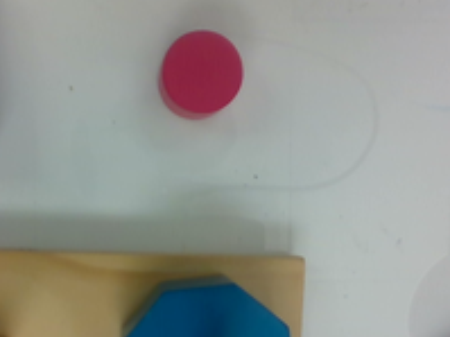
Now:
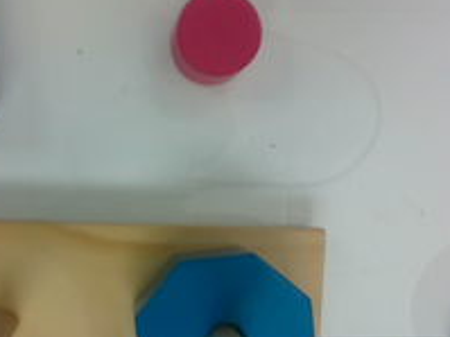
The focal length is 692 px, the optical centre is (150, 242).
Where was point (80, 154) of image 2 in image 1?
[71, 185]
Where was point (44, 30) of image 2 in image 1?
[36, 67]
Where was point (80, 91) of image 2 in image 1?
[71, 125]
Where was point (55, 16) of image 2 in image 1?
[47, 54]
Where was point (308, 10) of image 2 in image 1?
[289, 47]
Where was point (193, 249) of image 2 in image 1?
[178, 277]
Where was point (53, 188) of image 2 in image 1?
[45, 217]
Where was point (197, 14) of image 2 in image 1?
[181, 54]
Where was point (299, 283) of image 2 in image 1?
[280, 310]
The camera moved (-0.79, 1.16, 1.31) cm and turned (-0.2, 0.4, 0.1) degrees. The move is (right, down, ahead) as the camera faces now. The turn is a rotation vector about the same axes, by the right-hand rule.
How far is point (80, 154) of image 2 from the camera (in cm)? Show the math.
In image 1: (71, 185)
Lens distortion: small
Without the rotation = (71, 185) rotated by (0.2, -0.4, -0.1) degrees = (66, 183)
Disparity in y = 183 - 154 = 29 px
Pixels from centre = 183 - 242 = -59 px
Depth = (focal length * move down - pixels from centre * move ahead) / disparity = (692 * 1.16 - (-59) * 1.31) / 29 = (802.72 - (-77.29)) / 29 = 880.01 / 29 = 30.3 cm
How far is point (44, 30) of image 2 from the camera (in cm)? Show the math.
In image 1: (36, 67)
Lens distortion: small
Without the rotation = (36, 67) rotated by (0.2, -0.4, -0.1) degrees = (31, 64)
Disparity in y = 64 - 30 = 34 px
Pixels from centre = 64 - 242 = -178 px
Depth = (focal length * move down - pixels from centre * move ahead) / disparity = (692 * 1.16 - (-178) * 1.31) / 34 = (802.72 - (-233.18)) / 34 = 1035.9 / 34 = 30.5 cm
